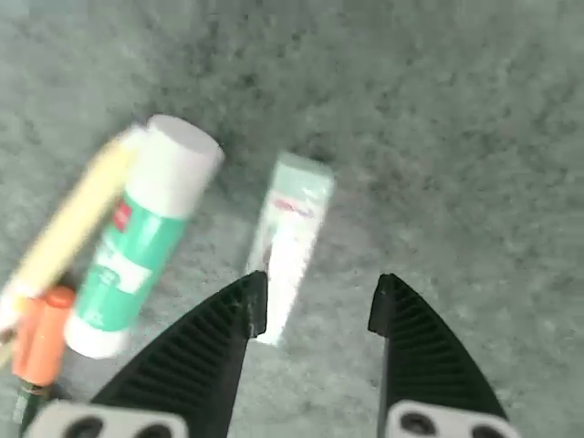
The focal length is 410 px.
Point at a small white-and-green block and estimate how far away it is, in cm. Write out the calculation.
Location: (289, 239)
Opposite edges: (255, 337), (309, 160)
Apparent size = √((309 − 255)² + (337 − 160)²) = 185 px
Real size ≈ 5.6 cm
Depth = focal length × real size ÷ apparent size = 410 × 5.6 ÷ 185 = 12.4 cm
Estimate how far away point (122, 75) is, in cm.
12.0
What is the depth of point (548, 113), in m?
0.119
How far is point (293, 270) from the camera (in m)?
0.136
